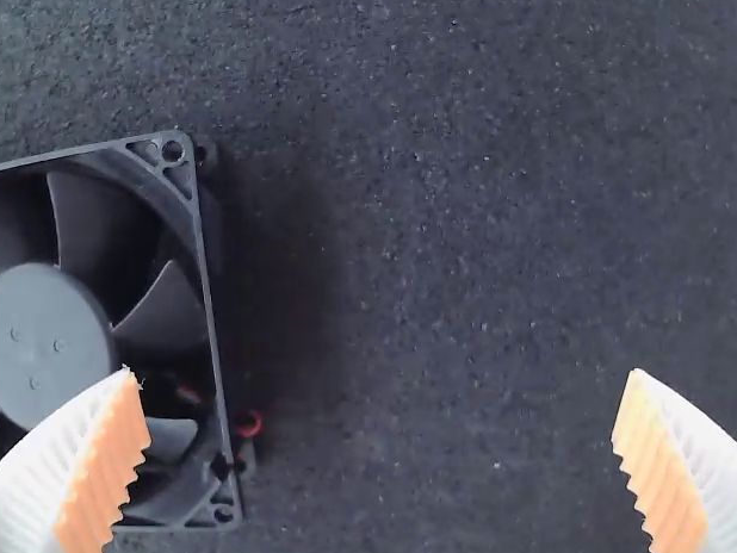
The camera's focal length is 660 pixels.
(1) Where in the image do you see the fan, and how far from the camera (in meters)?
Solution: (96, 335), 0.14 m
